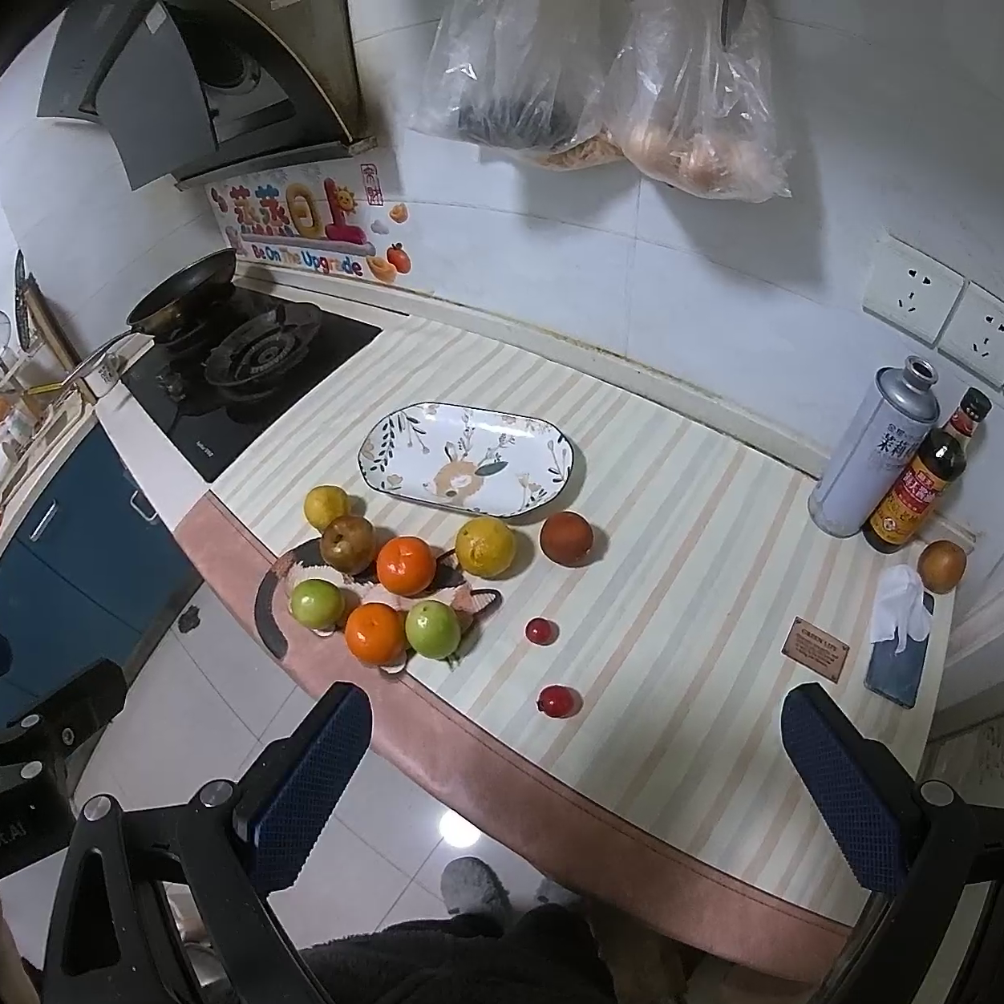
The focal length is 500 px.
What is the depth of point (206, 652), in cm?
124.6
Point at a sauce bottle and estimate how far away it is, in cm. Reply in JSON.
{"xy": [921, 490], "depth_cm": 44.6}
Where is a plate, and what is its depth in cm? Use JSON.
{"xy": [395, 446], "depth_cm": 62.0}
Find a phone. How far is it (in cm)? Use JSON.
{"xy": [896, 666], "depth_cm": 45.9}
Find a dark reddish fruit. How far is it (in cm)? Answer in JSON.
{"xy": [568, 540], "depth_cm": 50.3}
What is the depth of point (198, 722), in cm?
112.7
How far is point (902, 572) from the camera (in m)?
0.454
